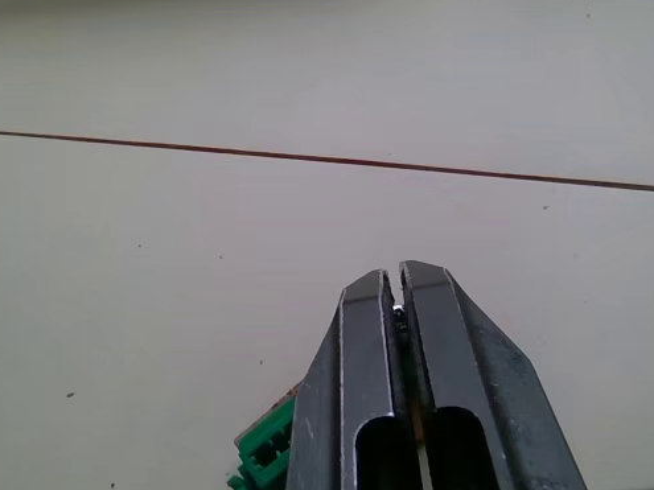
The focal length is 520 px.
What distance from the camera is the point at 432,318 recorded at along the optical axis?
0.247 ft

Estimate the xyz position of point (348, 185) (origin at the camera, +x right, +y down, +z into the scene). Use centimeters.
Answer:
(0.6, -1.8, 16.0)

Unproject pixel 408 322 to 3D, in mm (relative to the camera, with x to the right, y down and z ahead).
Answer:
(13, 12, 79)

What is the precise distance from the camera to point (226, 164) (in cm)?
18.3

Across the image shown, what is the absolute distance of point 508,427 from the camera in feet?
0.195

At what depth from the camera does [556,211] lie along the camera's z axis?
0.134 metres

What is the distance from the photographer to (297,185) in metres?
0.166

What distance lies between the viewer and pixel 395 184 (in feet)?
0.509

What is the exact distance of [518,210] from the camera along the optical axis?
138 millimetres

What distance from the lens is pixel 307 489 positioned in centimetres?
5.8

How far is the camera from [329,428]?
63 millimetres

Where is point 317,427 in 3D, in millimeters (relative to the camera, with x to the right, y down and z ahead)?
(-1, 23, 64)
